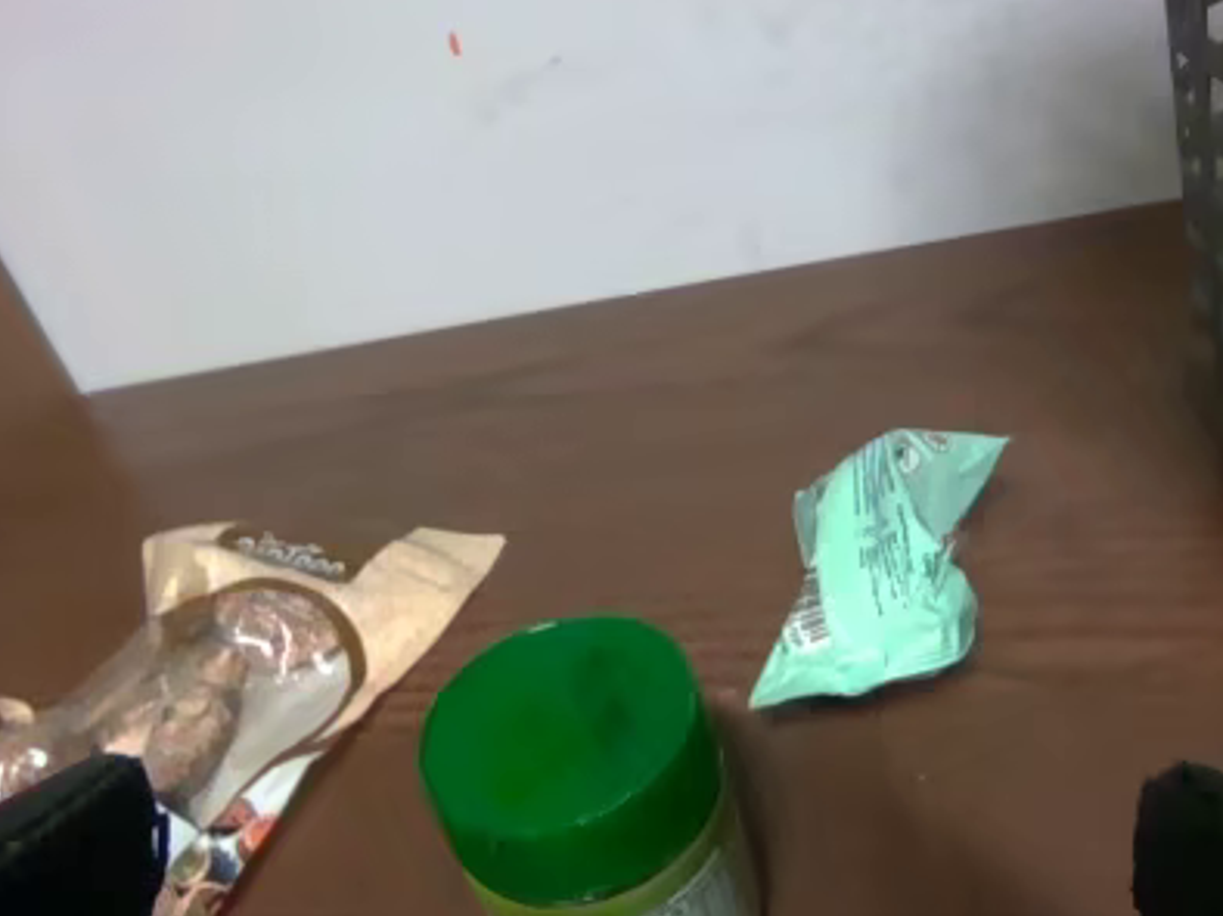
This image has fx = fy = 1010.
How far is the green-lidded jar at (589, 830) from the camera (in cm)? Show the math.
Real size ~ 6.1 cm
Edge pixels: (470, 876), (728, 777)
Size in the image = sqrt((728 - 470)**2 + (876 - 777)**2) = 276 px
Depth = focal length * real size / size in the image = 1010 * 6.1 / 276 = 22.3 cm
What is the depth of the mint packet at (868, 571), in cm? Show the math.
Real size ~ 4.9 cm
Edge pixels: (804, 561), (970, 587)
Size in the image = sqrt((970 - 804)**2 + (587 - 561)**2) = 168 px
Depth = focal length * real size / size in the image = 1010 * 4.9 / 168 = 29.5 cm
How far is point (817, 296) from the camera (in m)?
0.572
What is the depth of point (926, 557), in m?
0.296
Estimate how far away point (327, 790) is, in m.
0.342
